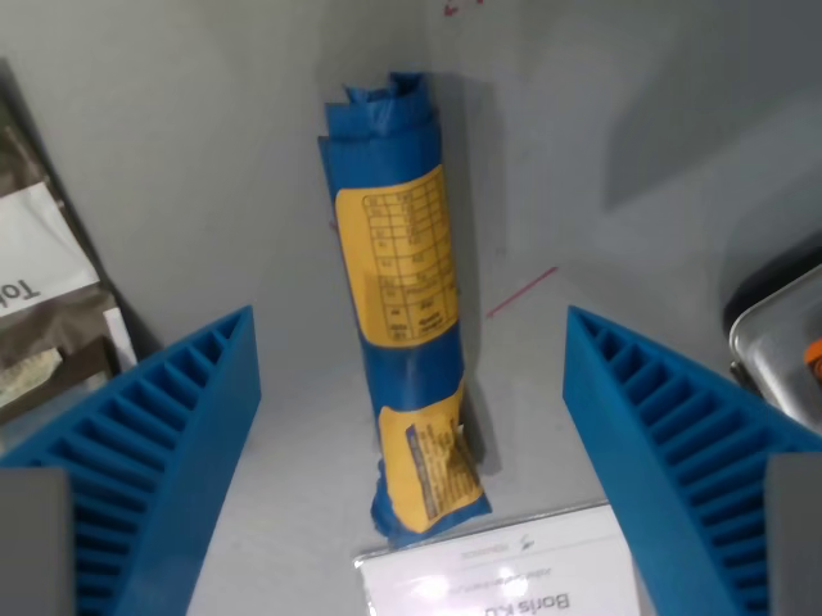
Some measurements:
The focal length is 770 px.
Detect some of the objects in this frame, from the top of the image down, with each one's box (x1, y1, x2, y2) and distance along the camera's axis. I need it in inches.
- blue rolled wrapper: [320, 73, 491, 545], 8.2 in
- brown pouch: [0, 100, 135, 371], 10.2 in
- white name badge: [354, 506, 641, 616], 11.9 in

